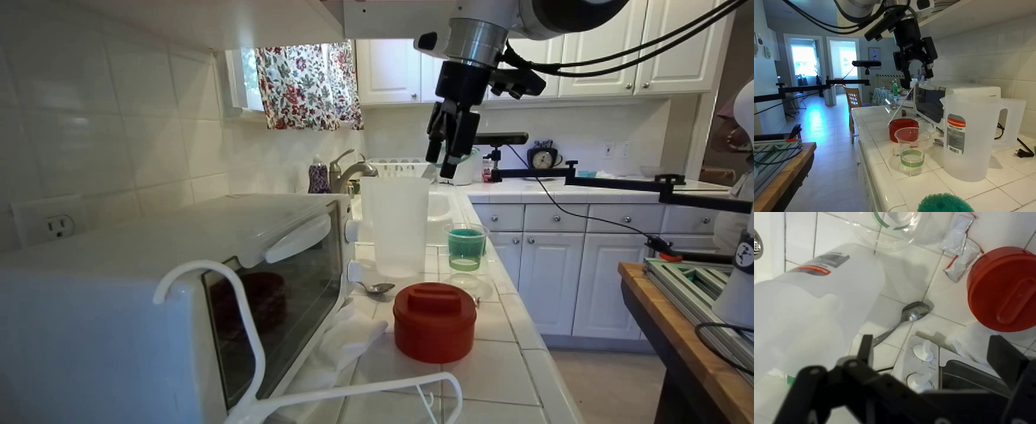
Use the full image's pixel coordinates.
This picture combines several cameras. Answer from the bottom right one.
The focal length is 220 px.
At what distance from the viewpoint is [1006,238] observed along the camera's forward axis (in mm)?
331

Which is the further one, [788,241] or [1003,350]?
[788,241]

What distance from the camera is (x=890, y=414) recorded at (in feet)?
0.274

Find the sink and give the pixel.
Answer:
(768, 235)

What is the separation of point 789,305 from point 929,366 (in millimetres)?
246

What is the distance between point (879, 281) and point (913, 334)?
14.1cm

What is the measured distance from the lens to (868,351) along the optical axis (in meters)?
0.129

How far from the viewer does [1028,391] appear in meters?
0.089

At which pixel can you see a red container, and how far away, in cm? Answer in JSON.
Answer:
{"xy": [1013, 290], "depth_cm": 29.8}

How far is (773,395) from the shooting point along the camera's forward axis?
1.880 ft

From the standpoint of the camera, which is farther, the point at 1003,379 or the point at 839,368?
the point at 1003,379

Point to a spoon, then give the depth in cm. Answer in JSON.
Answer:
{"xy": [914, 313], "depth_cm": 40.5}

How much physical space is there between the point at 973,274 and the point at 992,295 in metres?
0.047

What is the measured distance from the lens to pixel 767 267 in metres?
0.681

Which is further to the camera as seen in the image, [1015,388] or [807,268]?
[807,268]

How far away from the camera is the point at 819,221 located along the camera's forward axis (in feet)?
1.219

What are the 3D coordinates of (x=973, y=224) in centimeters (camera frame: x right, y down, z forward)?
(11.9, -14.2, 32.9)

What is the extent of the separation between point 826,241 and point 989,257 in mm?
276

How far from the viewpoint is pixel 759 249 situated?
66.1 cm

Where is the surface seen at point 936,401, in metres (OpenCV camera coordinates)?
(0.017, 0.034, 0.089)
